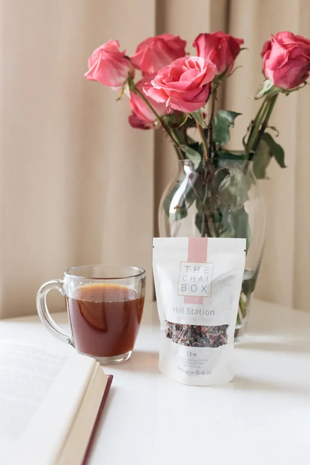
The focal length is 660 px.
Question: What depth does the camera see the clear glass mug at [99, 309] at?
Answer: The camera is 78.2 cm from the clear glass mug at [99, 309].

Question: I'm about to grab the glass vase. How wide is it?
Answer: 14.3 cm

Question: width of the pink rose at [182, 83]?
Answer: Roughly 8.3 cm.

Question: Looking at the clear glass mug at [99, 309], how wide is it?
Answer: It measures about 12.8 cm.

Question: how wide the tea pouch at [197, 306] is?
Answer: That'd be about 9.0 cm.

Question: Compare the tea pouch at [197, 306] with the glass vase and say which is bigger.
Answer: the glass vase

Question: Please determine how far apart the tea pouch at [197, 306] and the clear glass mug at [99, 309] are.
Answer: Around 11.9 cm.

